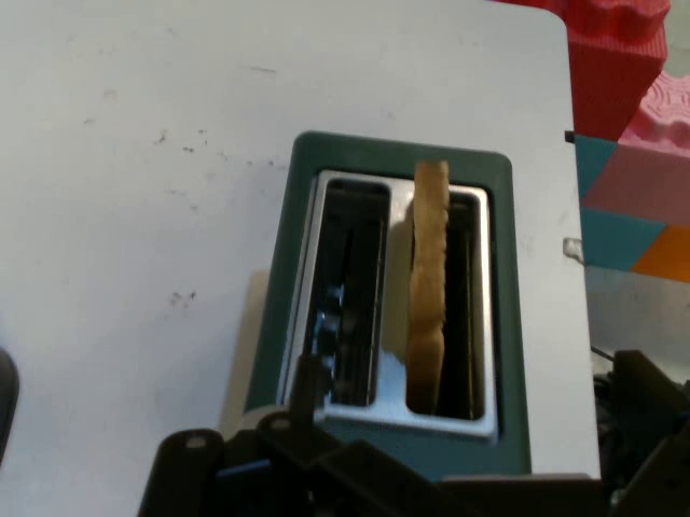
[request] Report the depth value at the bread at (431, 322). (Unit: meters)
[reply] 0.273 meters or so.
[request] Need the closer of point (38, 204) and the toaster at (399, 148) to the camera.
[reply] Pretty sure it's the toaster at (399, 148).
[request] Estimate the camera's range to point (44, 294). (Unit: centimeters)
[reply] That's 46.6 centimeters.
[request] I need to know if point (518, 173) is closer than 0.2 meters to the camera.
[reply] No.
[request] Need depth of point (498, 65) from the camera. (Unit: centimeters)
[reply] About 65.5 centimeters from the camera.
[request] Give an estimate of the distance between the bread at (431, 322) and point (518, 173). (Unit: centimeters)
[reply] Somewhere around 33.8 centimeters.
